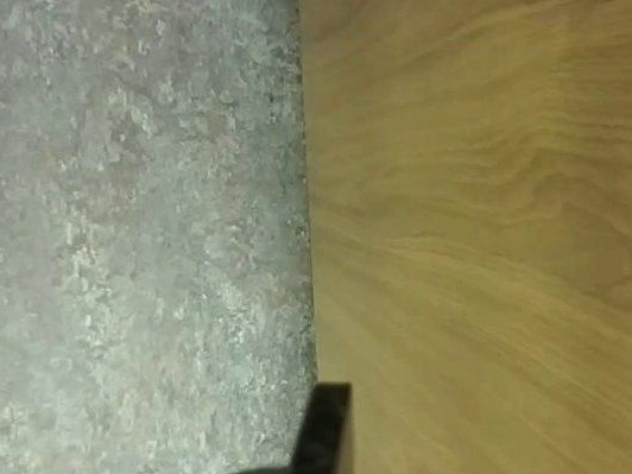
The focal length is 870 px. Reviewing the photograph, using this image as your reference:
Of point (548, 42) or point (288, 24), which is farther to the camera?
point (288, 24)

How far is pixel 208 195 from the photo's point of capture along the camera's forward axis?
0.885 metres

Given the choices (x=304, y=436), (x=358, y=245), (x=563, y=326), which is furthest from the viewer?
(x=358, y=245)

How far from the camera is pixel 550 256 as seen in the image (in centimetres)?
31.4

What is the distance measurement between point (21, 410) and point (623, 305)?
73.5 centimetres

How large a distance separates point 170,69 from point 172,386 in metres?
0.313

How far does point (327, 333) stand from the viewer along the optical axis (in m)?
0.755

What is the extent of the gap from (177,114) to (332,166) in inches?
9.60

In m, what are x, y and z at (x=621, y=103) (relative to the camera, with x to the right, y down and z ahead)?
(0.093, -0.041, 0.260)

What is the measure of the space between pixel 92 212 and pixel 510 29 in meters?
0.603

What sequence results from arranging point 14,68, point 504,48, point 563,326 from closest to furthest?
1. point 563,326
2. point 504,48
3. point 14,68

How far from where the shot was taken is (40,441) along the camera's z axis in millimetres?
881

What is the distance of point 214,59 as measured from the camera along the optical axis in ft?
2.867

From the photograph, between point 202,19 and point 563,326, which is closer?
point 563,326

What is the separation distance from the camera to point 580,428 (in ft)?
0.976

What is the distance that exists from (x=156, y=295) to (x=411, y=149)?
18.54 inches

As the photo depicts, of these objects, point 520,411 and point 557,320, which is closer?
point 557,320

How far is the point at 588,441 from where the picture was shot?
0.292m

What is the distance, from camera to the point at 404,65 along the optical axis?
1.585ft

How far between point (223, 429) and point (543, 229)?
2.142 ft

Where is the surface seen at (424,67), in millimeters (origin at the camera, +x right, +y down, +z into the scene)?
(56, -86, 446)

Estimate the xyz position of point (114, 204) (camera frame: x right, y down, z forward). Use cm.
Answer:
(-19.1, -2.9, 87.0)

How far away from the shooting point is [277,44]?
2.900 feet
